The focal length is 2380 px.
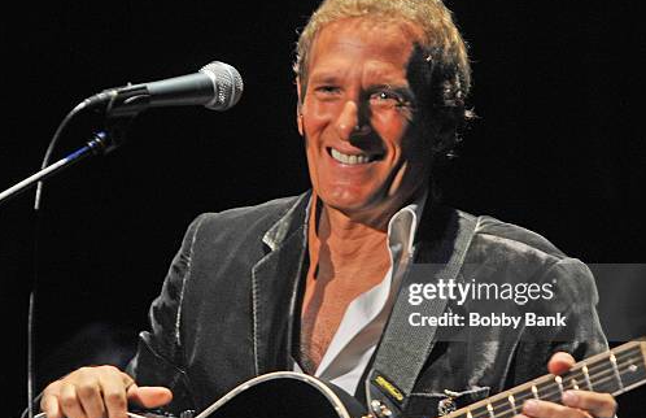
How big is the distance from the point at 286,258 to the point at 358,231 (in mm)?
226

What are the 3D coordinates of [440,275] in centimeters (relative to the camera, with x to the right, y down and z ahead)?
(28, 16, 565)

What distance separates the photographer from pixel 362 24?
570cm

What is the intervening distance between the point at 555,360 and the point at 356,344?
2.26ft

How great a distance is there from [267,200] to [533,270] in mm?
781

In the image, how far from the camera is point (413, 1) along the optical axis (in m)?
5.75

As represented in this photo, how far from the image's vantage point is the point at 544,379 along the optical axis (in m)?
5.21

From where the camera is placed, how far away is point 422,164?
5.72 m

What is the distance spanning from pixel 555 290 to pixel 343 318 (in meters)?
0.55

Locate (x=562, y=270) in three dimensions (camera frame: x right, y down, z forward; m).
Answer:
(0.56, 0.14, 5.54)

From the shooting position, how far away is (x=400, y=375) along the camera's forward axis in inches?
219

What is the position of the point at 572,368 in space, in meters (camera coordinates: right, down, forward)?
(0.54, 0.35, 5.17)

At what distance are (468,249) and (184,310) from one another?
794 mm

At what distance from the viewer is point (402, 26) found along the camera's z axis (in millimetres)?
5658

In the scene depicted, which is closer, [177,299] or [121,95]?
[121,95]

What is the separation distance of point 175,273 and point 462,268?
2.69 ft

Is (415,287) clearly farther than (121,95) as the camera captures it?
Yes

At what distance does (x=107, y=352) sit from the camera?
6.08m

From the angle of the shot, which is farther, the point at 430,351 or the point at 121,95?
the point at 430,351

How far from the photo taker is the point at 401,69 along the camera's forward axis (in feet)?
18.5

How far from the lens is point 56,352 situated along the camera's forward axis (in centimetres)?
616
